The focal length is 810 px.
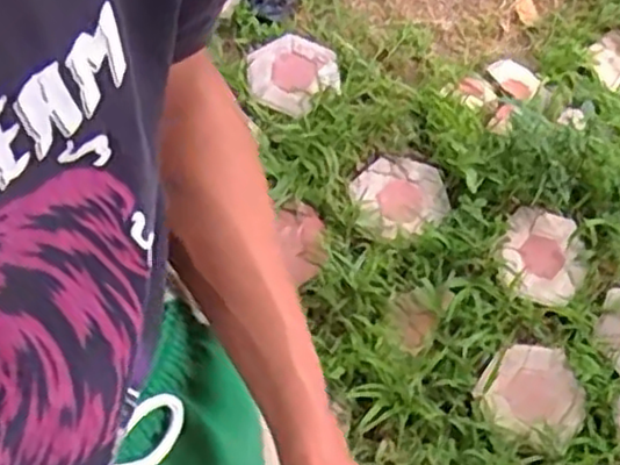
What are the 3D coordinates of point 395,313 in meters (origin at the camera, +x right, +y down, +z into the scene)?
(0.160, 0.150, 1.500)

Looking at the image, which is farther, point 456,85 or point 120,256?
point 456,85

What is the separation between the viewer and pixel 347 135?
63.75 inches

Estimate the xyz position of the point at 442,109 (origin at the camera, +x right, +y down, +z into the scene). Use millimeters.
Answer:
(279, -257, 1661)

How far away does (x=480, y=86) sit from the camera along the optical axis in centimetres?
171.9

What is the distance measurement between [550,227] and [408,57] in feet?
1.64

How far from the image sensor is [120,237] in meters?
0.34

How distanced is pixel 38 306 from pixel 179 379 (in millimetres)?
186

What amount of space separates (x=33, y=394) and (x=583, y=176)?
1.38 meters

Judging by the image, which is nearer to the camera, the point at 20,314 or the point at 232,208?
the point at 20,314

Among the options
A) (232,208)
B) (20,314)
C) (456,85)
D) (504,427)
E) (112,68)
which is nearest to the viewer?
(112,68)

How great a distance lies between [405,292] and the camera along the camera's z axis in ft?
4.96

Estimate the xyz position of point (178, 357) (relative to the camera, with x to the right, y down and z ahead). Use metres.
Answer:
(-0.079, 0.076, 0.510)

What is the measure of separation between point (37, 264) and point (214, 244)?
0.15m

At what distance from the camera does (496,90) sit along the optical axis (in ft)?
5.59

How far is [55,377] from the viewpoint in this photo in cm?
37.0

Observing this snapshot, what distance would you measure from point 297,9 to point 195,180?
1.45 meters

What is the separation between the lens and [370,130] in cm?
166.3

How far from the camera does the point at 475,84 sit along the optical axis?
172.5cm

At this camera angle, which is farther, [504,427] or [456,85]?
[456,85]

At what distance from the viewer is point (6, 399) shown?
36.0 centimetres

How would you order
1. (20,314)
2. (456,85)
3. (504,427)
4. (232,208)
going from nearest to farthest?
1. (20,314)
2. (232,208)
3. (504,427)
4. (456,85)

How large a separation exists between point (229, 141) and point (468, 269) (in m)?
1.12
